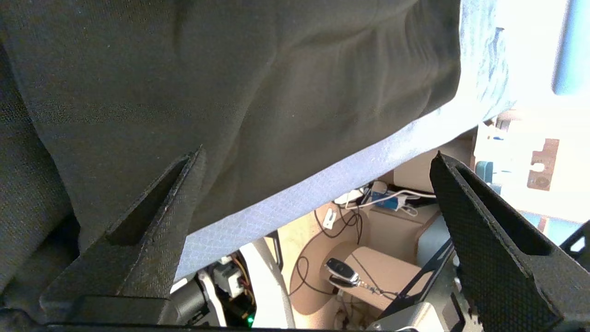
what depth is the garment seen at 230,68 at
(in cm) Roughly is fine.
15
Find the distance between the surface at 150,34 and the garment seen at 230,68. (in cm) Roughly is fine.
4
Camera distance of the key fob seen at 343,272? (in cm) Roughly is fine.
51
